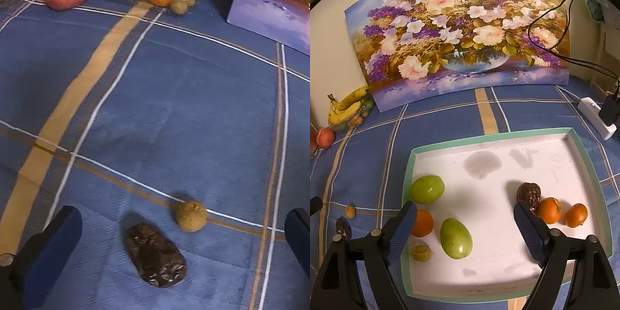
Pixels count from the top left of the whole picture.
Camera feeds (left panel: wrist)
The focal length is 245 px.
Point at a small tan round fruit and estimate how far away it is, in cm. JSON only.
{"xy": [191, 216], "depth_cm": 18.5}
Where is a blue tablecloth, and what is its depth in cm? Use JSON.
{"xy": [177, 102], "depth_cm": 26.0}
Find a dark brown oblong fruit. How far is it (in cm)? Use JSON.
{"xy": [155, 254], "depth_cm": 16.2}
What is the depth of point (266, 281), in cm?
18.3
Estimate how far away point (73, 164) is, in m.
0.208
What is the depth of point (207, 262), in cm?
18.6
